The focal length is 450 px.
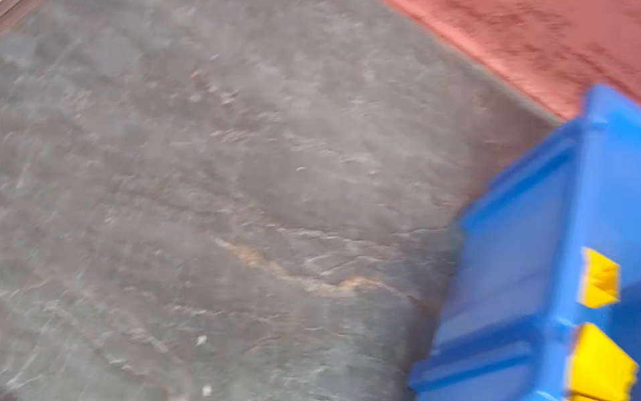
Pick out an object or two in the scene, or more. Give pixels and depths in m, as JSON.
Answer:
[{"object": "blue bin", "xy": [547, 224], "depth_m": 0.295}]

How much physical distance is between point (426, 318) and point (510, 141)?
20.2 centimetres

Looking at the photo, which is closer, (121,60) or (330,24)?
(121,60)

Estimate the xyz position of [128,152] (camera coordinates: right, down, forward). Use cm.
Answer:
(-13.5, -3.2, 30.6)

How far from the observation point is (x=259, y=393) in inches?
10.45

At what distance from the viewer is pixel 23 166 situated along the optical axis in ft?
0.880

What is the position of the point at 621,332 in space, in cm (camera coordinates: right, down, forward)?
(21.2, 9.4, 38.3)

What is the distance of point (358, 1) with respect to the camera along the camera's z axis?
0.486m

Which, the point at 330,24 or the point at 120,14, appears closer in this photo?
the point at 120,14

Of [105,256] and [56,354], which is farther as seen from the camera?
[105,256]

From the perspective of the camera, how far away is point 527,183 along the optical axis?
34.4cm

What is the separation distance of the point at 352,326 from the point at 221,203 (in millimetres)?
120

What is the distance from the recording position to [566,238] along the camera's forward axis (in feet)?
0.870

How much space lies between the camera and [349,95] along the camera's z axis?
42.0 centimetres

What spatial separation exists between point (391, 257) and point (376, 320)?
50 millimetres

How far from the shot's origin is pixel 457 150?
440mm

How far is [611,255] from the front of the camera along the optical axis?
0.406m

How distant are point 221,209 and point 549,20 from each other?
0.354 m
